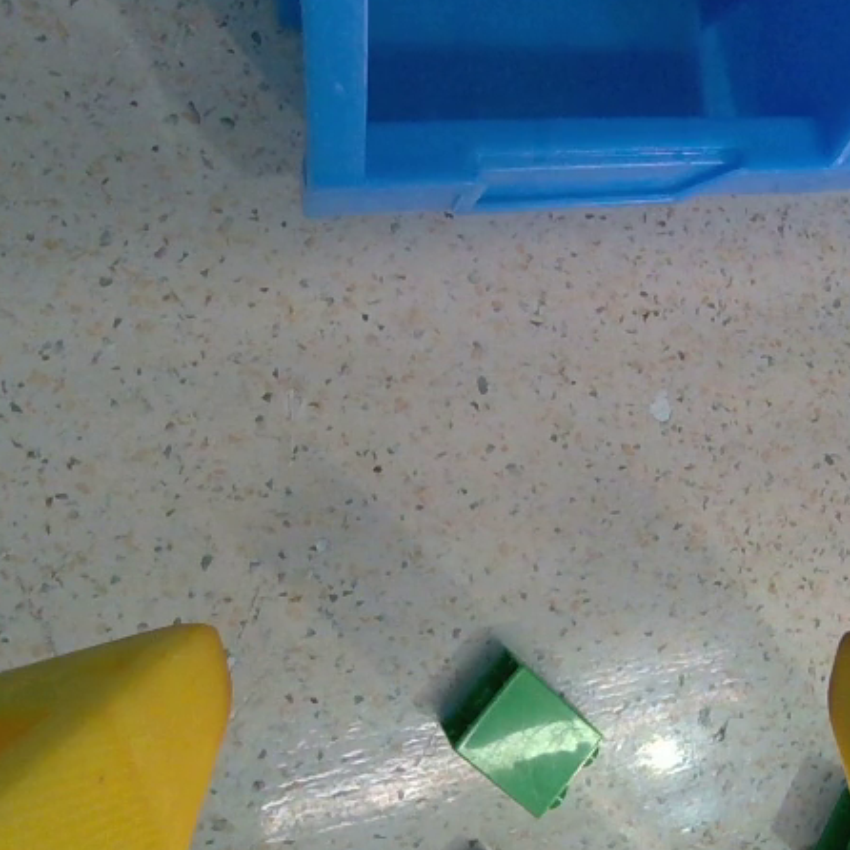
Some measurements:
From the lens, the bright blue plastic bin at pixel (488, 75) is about nine inches away.
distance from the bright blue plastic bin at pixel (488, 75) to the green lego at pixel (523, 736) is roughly eight inches
